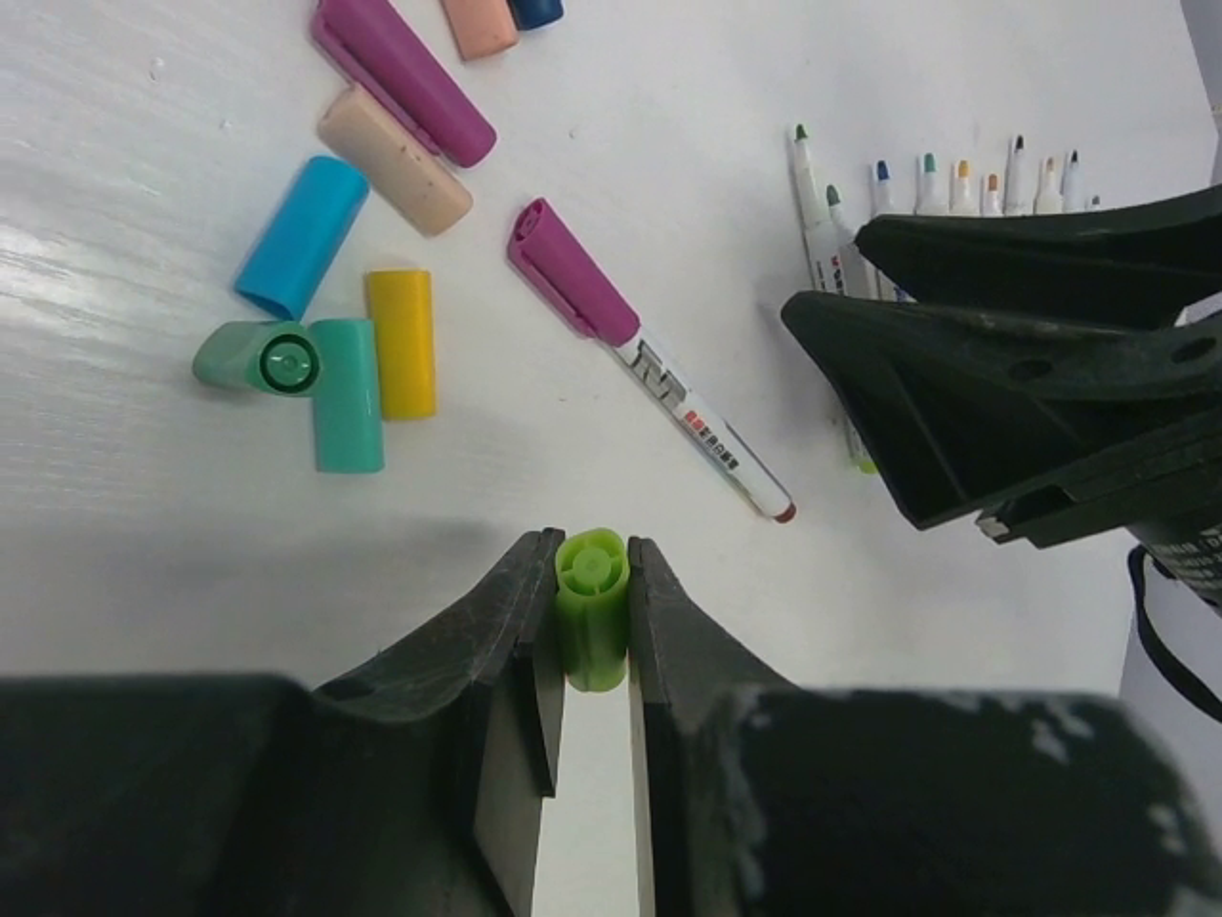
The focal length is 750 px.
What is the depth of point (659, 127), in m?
0.204
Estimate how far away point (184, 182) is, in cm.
12.8
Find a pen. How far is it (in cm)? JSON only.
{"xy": [545, 249], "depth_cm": 17.2}
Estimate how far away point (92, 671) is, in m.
0.127
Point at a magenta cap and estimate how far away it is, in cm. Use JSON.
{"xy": [367, 39], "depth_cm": 13.9}
